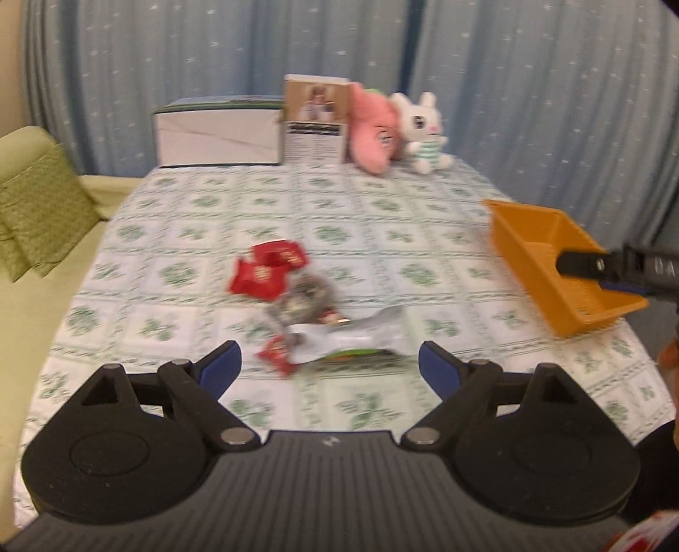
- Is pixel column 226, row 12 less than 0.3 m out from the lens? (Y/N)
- N
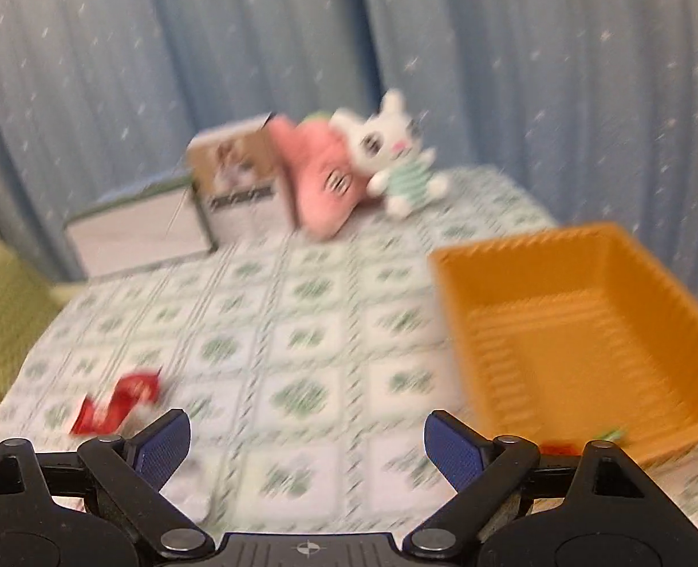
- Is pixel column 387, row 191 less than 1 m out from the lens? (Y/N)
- Y
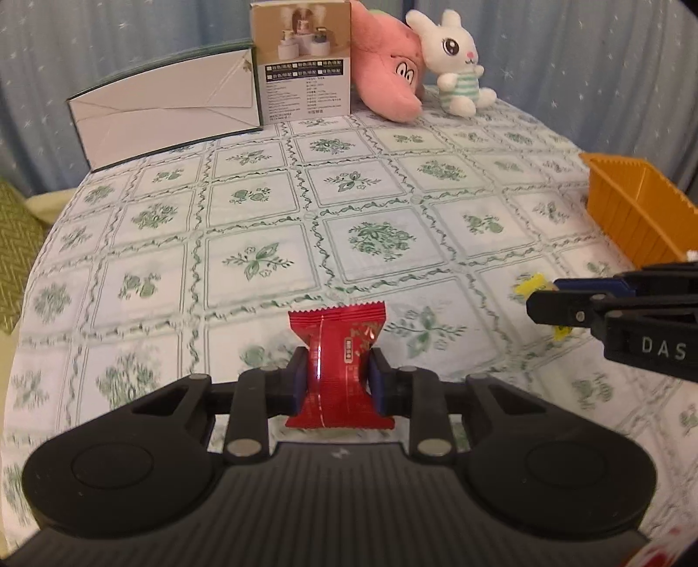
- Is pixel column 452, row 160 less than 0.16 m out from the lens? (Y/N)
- N
